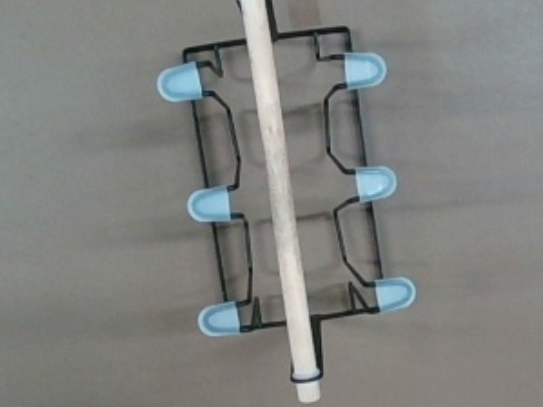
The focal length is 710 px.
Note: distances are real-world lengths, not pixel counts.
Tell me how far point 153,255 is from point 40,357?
4.99 inches

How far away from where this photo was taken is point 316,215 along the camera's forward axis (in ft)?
1.870

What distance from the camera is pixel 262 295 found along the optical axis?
576 millimetres

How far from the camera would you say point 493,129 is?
559 mm

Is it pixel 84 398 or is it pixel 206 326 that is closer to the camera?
pixel 206 326

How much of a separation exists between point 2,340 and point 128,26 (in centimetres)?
27.1

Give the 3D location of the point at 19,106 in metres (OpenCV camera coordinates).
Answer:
(-0.194, -0.073, 0.576)

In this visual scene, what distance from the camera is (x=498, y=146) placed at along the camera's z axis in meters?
0.559

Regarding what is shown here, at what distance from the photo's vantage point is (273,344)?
0.578 metres

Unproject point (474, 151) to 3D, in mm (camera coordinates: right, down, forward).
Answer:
(164, -41, 561)

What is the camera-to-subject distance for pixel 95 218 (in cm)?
57.9

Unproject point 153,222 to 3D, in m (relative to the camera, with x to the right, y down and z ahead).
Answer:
(-0.093, 0.017, 0.577)

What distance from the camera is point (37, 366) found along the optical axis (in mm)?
589

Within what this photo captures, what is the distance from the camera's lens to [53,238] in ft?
1.907

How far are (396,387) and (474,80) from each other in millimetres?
259

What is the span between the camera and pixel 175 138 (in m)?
0.572

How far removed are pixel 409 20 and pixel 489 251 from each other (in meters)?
0.195

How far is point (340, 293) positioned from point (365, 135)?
129mm

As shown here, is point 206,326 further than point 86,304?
No

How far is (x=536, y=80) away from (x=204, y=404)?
1.243 feet
